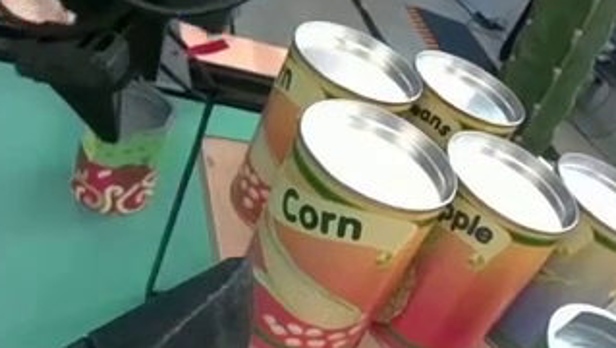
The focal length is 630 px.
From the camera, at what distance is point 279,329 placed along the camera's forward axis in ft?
0.870

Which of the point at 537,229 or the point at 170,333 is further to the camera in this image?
the point at 537,229

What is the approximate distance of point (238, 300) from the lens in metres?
0.099

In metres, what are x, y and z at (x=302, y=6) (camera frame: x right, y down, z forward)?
(-0.018, -0.845, 3.233)

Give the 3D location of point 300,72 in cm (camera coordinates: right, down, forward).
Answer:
(-0.3, -4.7, 29.4)

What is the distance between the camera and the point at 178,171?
1.891 ft

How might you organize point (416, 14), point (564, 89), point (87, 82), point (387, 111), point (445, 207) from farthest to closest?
1. point (416, 14)
2. point (564, 89)
3. point (87, 82)
4. point (387, 111)
5. point (445, 207)

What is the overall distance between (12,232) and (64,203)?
4.6cm

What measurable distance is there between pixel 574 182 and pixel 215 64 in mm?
495

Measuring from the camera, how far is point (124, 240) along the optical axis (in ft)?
1.623

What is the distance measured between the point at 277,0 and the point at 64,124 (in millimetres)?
2734

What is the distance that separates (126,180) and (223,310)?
1.380 feet

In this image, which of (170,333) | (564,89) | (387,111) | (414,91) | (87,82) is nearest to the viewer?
(170,333)

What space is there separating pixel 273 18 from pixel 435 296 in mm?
2839

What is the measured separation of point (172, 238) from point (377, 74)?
0.264 m

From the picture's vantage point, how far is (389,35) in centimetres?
334.4

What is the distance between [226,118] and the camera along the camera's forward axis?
2.162 ft

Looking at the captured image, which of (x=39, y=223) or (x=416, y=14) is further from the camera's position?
(x=416, y=14)

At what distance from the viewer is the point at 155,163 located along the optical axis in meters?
0.510

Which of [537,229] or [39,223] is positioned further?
[39,223]

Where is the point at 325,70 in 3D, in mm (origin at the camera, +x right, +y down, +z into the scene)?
(9, -47, 290)

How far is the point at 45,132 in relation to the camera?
1.824ft

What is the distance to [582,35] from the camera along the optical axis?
0.434 metres
